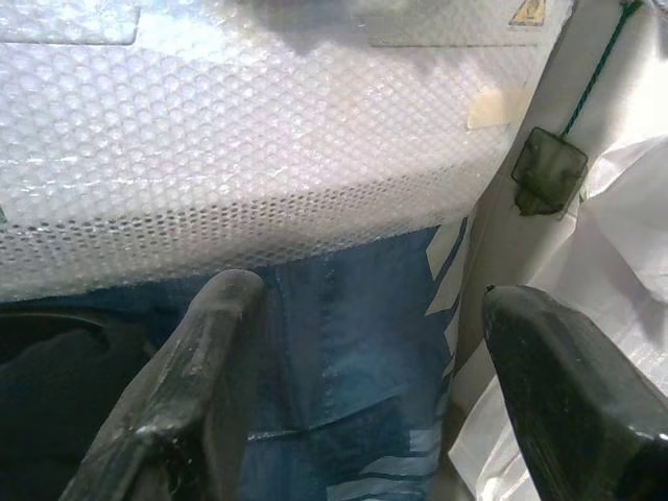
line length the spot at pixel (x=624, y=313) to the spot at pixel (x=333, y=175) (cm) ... 30.7
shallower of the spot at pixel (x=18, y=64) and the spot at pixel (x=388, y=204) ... spot at pixel (x=18, y=64)
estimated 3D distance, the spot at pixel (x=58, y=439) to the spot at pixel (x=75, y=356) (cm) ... 4.4
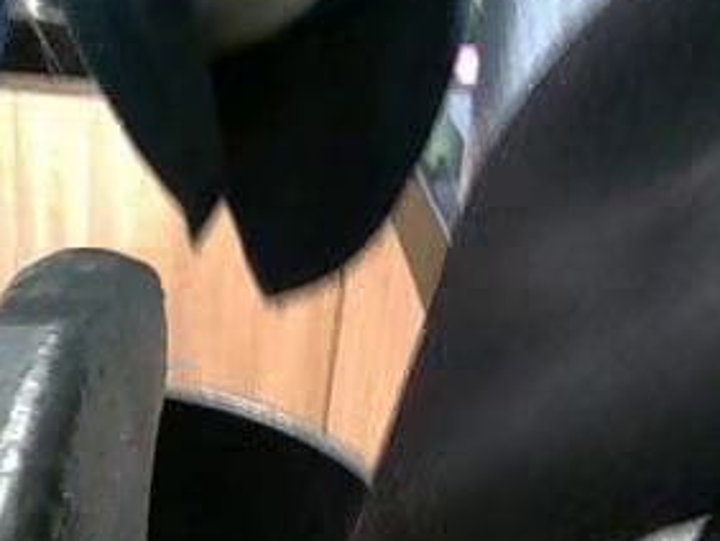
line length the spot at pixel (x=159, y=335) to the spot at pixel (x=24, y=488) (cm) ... 3.2
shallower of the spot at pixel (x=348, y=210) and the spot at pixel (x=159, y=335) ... spot at pixel (x=159, y=335)
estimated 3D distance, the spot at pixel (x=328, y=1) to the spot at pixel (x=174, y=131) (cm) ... 7.5
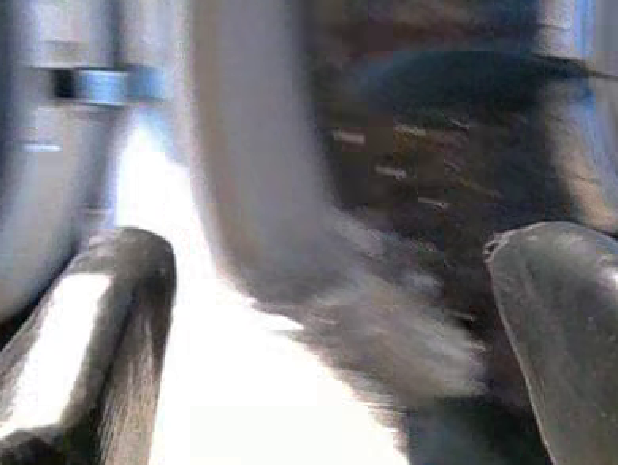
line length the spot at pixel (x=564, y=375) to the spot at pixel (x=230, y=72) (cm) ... 26.6
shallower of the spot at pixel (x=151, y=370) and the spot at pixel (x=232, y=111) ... spot at pixel (x=151, y=370)
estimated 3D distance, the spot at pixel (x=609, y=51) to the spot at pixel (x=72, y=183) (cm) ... 50.8
